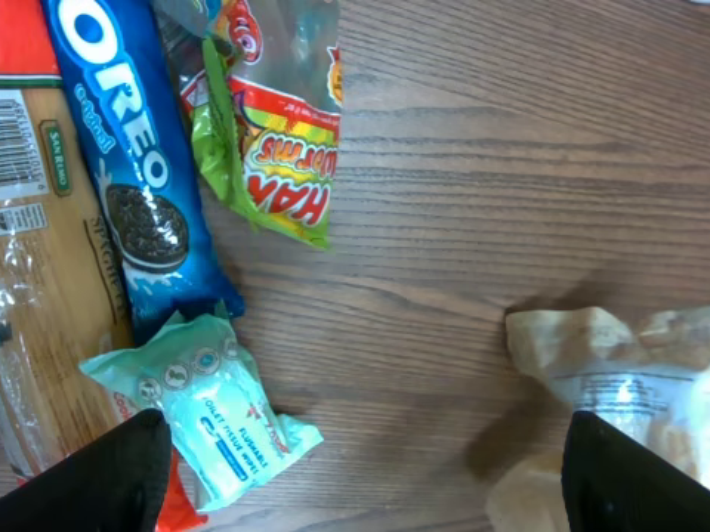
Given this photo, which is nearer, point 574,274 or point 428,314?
point 428,314

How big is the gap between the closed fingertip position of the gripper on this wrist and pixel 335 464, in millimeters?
251

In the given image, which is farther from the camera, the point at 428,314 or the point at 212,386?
the point at 428,314

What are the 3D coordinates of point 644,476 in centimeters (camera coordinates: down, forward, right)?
(3.1, 6.8, 4.2)

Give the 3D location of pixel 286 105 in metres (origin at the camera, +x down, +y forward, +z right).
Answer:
(-0.070, 0.209, -0.030)

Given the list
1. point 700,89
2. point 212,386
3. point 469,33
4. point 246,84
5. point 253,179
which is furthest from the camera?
point 700,89

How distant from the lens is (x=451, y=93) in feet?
0.956

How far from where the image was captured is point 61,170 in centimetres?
22.0

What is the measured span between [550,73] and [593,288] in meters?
0.154

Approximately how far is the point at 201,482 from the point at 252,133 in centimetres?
18.5

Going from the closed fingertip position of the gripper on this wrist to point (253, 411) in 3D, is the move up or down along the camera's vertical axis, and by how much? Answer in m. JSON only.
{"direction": "down", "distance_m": 0.043}

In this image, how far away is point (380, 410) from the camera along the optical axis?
12.78 inches

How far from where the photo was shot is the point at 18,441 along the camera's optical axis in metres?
0.223

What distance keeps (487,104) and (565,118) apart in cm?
5.8

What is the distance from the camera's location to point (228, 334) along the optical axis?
25.0 centimetres

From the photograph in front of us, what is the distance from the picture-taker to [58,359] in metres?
0.224

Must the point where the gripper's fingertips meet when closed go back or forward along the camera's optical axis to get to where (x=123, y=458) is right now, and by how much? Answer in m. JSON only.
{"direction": "back", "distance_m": 0.018}

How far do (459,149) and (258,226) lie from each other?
133 mm

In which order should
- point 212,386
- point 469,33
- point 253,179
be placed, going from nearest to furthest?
point 253,179, point 212,386, point 469,33

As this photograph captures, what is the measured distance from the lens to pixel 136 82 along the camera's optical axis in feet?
0.731

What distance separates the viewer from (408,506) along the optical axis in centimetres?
34.6

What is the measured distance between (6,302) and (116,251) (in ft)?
0.181

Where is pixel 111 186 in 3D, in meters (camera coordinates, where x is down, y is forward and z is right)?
(-0.037, 0.227, -0.115)

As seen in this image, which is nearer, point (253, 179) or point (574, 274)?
point (253, 179)

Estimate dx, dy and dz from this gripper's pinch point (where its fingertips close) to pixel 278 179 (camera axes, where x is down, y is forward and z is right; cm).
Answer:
(-7.5, 13.5, -3.7)

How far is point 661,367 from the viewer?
0.245 m

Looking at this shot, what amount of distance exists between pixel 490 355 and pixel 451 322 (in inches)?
1.59
